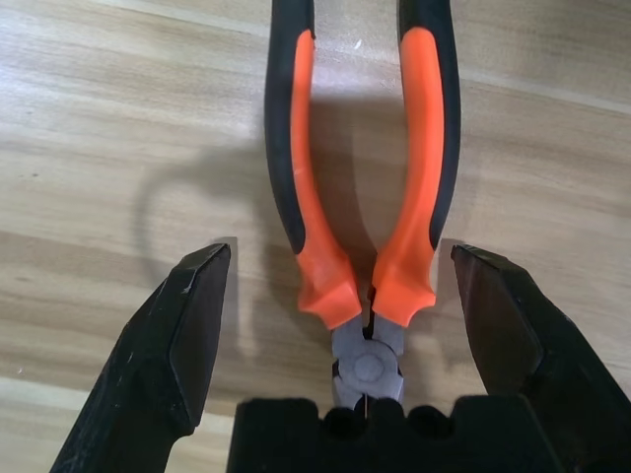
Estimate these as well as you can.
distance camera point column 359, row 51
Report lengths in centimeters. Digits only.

12.3

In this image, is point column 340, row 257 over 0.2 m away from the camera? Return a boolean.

false

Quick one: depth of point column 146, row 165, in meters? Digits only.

0.132

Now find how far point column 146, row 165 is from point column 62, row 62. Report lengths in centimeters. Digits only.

4.2

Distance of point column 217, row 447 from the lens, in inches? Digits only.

6.1

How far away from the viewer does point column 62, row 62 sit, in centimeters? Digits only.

12.7

